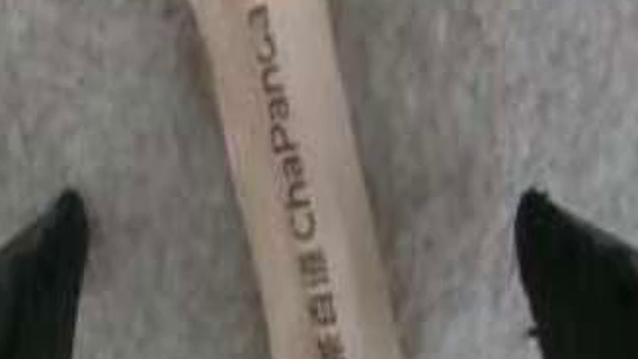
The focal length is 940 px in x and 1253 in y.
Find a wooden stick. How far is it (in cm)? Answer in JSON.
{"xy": [291, 239], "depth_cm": 12.1}
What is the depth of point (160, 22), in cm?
12.5
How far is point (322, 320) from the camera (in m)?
0.122
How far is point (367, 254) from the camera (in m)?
0.124
